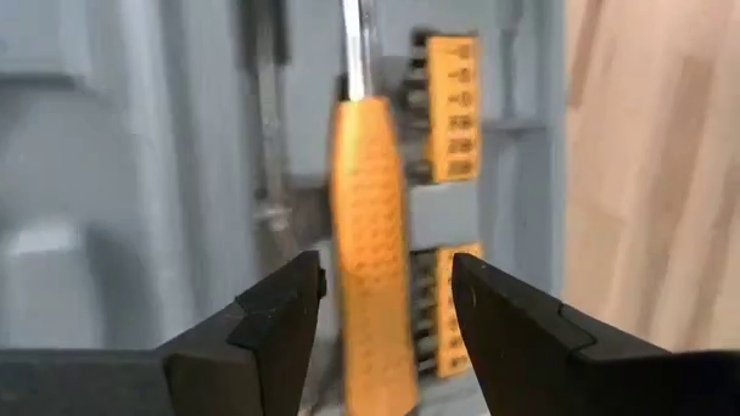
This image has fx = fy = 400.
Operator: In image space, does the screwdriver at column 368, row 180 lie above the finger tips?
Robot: yes
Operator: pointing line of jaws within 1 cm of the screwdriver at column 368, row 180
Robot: no
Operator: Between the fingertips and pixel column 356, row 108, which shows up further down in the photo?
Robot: the fingertips
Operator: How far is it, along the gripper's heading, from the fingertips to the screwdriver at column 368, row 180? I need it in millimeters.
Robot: approx. 14 mm
